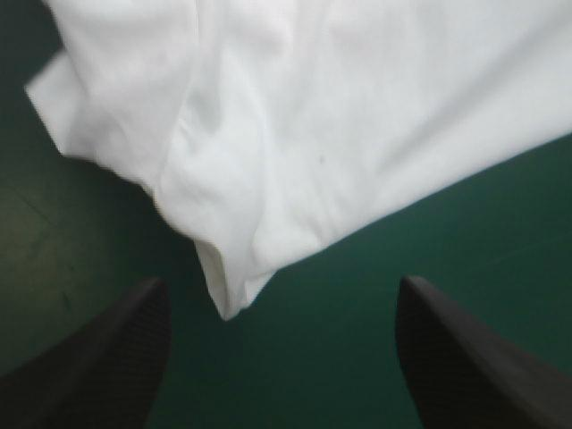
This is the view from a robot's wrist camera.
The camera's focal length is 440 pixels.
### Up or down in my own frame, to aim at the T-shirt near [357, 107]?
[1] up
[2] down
1

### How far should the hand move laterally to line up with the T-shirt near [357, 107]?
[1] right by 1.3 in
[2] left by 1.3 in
1

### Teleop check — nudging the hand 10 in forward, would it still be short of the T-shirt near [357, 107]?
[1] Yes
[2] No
2

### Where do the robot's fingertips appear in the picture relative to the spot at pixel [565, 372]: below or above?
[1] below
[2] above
2

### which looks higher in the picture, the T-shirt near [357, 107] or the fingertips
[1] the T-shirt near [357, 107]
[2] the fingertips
1

